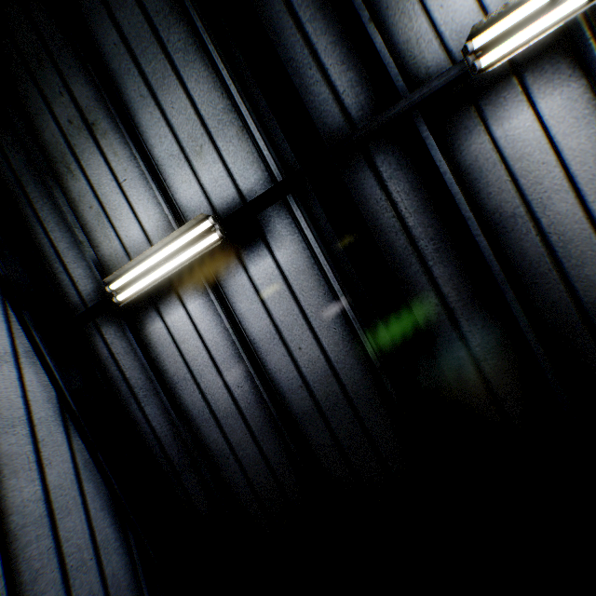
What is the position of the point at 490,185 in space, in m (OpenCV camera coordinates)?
(1.92, -1.12, 2.97)

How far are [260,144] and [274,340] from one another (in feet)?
7.67

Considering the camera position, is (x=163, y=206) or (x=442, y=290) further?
(x=163, y=206)

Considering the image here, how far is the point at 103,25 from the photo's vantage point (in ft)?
12.2

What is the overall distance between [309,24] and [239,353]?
3.81m

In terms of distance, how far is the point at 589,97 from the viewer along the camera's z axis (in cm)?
270

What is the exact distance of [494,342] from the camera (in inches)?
124

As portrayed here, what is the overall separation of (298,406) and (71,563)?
9.93ft

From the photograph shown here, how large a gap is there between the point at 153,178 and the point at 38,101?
2168 mm

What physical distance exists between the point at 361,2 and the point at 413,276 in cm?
276

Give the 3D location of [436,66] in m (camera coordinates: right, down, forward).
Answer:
(1.37, -2.29, 2.94)

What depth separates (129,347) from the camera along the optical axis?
4.32 meters

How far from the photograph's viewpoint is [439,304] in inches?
128

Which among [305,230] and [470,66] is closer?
[470,66]

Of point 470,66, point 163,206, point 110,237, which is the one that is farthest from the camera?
point 110,237

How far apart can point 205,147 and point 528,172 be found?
138 inches

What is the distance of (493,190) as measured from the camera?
297cm

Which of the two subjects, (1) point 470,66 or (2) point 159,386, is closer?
(1) point 470,66

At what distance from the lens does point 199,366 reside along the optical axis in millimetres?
4078

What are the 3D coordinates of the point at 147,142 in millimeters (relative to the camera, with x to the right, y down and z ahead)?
(-1918, -1989, 3801)

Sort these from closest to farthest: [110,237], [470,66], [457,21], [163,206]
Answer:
[470,66], [457,21], [163,206], [110,237]

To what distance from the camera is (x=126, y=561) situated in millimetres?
3789

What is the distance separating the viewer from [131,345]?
430 cm
